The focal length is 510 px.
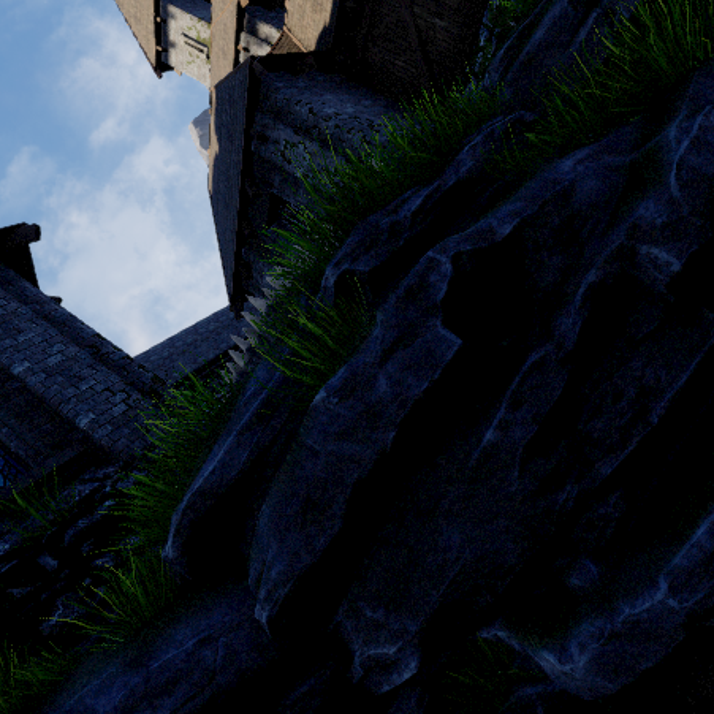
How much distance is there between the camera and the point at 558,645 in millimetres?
3204

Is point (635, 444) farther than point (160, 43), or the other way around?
point (160, 43)

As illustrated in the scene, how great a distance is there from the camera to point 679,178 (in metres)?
3.33

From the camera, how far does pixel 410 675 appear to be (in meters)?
3.53

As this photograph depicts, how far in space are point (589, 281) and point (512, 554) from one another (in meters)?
1.97

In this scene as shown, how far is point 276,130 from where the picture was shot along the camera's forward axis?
40.7 ft

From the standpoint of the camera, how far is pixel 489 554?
3.34 meters

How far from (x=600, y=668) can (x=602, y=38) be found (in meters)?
5.00

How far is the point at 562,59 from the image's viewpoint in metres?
5.22

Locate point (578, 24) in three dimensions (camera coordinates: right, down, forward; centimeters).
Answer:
(228, -340, 517)

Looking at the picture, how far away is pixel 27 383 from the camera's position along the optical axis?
8.25 meters

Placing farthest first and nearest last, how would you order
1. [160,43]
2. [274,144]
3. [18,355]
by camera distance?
[160,43], [274,144], [18,355]

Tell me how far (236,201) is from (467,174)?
421 inches

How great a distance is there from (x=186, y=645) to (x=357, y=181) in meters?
4.31

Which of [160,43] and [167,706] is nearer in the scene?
[167,706]

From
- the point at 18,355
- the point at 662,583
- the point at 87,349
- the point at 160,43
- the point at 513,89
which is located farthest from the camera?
the point at 160,43

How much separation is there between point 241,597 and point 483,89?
710 cm

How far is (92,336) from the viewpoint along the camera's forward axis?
942 centimetres

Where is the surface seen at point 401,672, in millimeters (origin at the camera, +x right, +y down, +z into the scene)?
(334, 2319, 3632)

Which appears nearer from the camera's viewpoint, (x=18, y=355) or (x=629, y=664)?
(x=629, y=664)

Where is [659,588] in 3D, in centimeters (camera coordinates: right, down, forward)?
(186, 142, 295)

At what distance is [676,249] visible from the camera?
3.29 m

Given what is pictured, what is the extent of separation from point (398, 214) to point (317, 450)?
2307 millimetres
